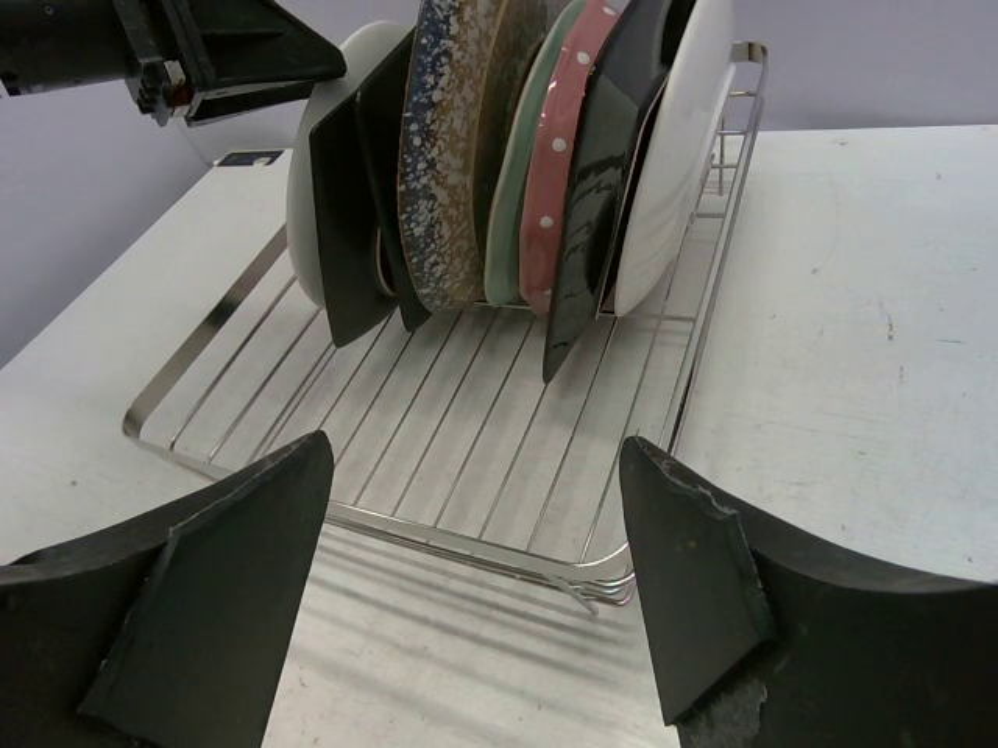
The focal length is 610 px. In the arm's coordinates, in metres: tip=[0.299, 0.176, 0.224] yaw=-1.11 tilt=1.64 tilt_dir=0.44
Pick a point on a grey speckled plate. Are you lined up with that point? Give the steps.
Grey speckled plate: pixel (473, 47)
Going straight down, the gripper lands at: (609, 699)
Offset right in the image: about 0.002 m
Offset up in the image: about 0.210 m
Image right, in the arm's axes = (cos(yaw), sin(yaw)) = (cos(-1.11), sin(-1.11)) = (0.445, -0.896)
Image up, in the arm's axes = (-sin(yaw), cos(yaw)) = (0.896, 0.445)
Move = offset right * image right + offset up * image up = 0.002 * (0.445, -0.896) + 0.210 * (0.896, 0.445) = (0.189, 0.092) m
Target = tip + move = (0.299, 0.176) + (0.189, 0.092) = (0.488, 0.268) m
Length of the move = sqrt(0.189^2 + 0.092^2) = 0.210 m
Lined up (within 0.02 m)? 0.210 >= 0.02, so no
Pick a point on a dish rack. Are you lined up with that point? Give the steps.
Dish rack: pixel (476, 466)
Going straight down, the gripper lands at: (609, 699)
Offset right in the image: about -0.070 m
Offset up in the image: about 0.147 m
Image right, in the arm's axes = (cos(yaw), sin(yaw)) = (cos(-1.11), sin(-1.11)) = (0.445, -0.896)
Image up, in the arm's axes = (-sin(yaw), cos(yaw)) = (0.896, 0.445)
Move = offset right * image right + offset up * image up = -0.070 * (0.445, -0.896) + 0.147 * (0.896, 0.445) = (0.101, 0.128) m
Target = tip + move = (0.299, 0.176) + (0.101, 0.128) = (0.400, 0.304) m
Length of the move = sqrt(0.101^2 + 0.128^2) = 0.163 m
Lined up (within 0.02 m)? 0.163 >= 0.02, so no
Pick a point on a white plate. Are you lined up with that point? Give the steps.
White plate: pixel (379, 38)
Going straight down, the gripper lands at: (609, 699)
Offset right in the image: about -0.058 m
Offset up in the image: about 0.287 m
Image right, in the arm's axes = (cos(yaw), sin(yaw)) = (cos(-1.11), sin(-1.11)) = (0.445, -0.896)
Image up, in the arm's axes = (-sin(yaw), cos(yaw)) = (0.896, 0.445)
Move = offset right * image right + offset up * image up = -0.058 * (0.445, -0.896) + 0.287 * (0.896, 0.445) = (0.231, 0.180) m
Target = tip + move = (0.299, 0.176) + (0.231, 0.180) = (0.530, 0.356) m
Length of the move = sqrt(0.231^2 + 0.180^2) = 0.293 m
Lined up (within 0.02 m)? 0.293 >= 0.02, so no
